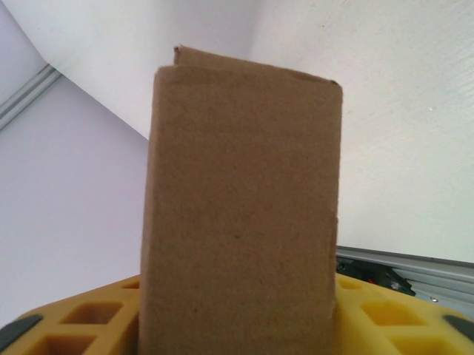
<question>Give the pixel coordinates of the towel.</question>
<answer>Not visible</answer>
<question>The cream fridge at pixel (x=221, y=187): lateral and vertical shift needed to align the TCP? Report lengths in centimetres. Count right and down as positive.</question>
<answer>Not in view</answer>
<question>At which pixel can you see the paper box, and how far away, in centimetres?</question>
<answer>(x=241, y=214), 6 centimetres</answer>
